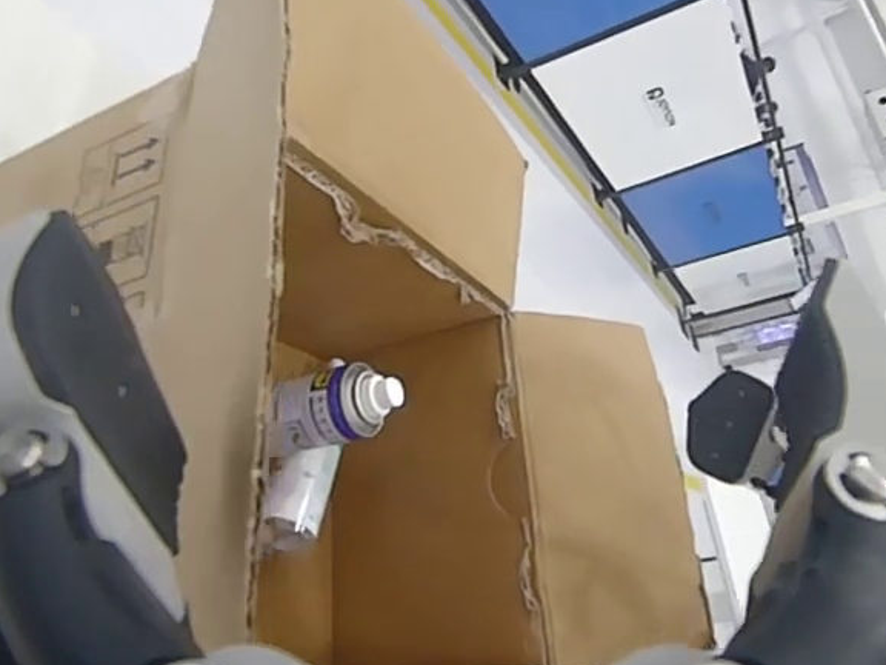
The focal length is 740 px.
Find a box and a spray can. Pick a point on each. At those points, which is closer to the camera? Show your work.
Box: pixel (322, 193), depth ≈ 37.6 cm
Spray can: pixel (342, 401), depth ≈ 42.3 cm
Comparison: 37.6 < 42.3
Answer: box
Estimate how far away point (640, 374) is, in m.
0.57
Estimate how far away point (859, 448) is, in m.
0.08
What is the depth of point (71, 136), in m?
0.31
